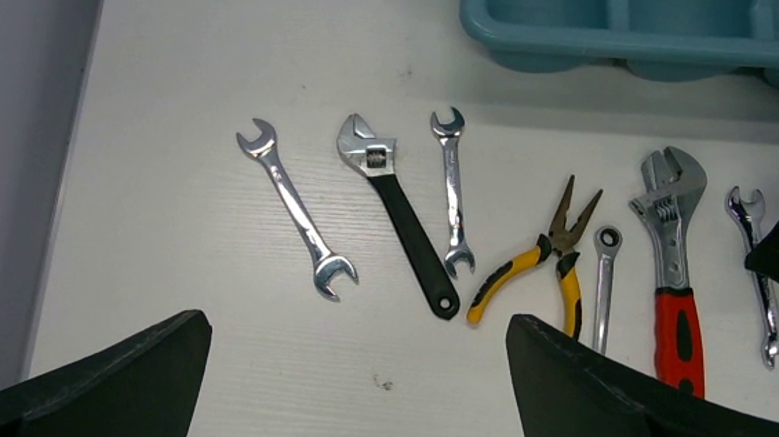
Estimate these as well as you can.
Question: Which way in the image should the open-ended spanner at pixel (747, 212) be dragged so it ends up nearer the small silver spanner at pixel (607, 239), left or right?
Answer: left

Question: Sweeping a vertical line from the image's left edge toward its right, would it reach the small silver spanner at pixel (607, 239) before the open-ended spanner at pixel (747, 212)?
Answer: yes

